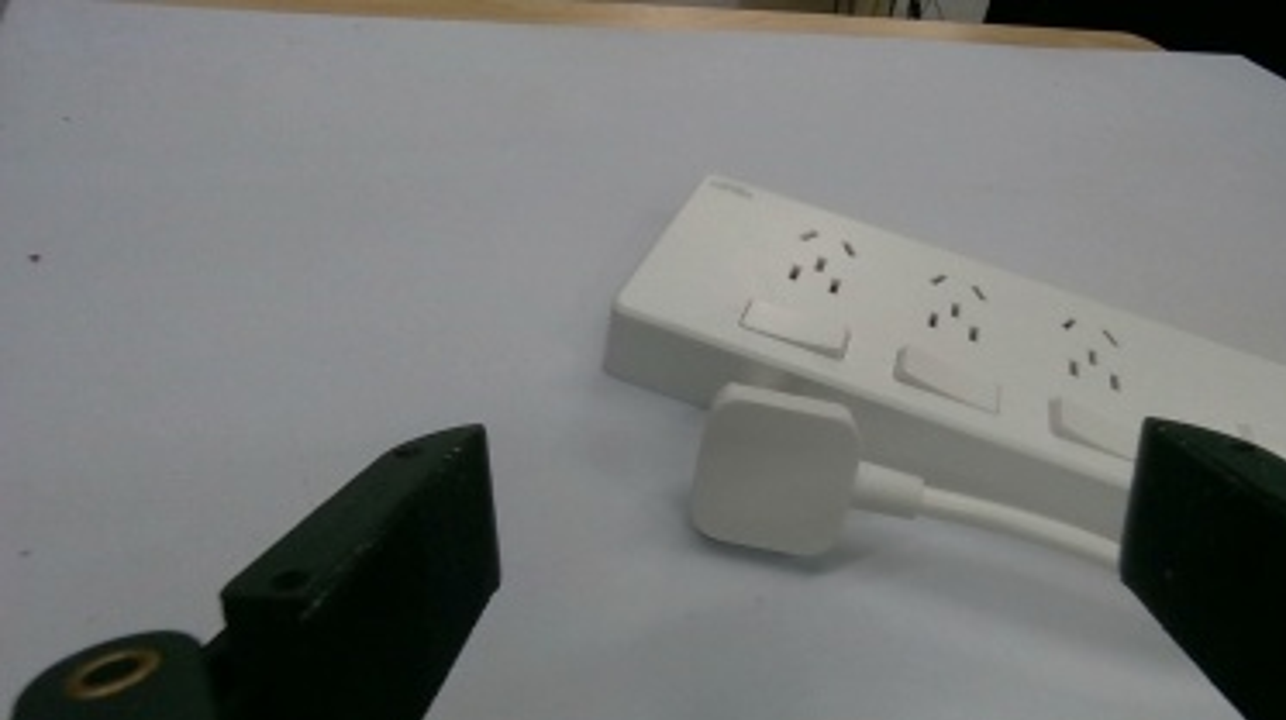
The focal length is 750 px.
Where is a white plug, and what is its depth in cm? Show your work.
Position in the image: (784, 477)
Edge pixels: (702, 456), (1107, 542)
Apparent span = √((1107 − 702)² + (542 − 456)²) = 414 px
Real span ≈ 9.8 cm
Distance from the camera = focal length × real span / apparent span = 750 × 9.8 / 414 = 17.8 cm
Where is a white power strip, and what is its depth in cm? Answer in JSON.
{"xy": [998, 377], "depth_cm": 21.1}
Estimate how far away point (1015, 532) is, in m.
0.177
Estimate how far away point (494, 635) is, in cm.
15.5
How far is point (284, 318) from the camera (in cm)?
20.6
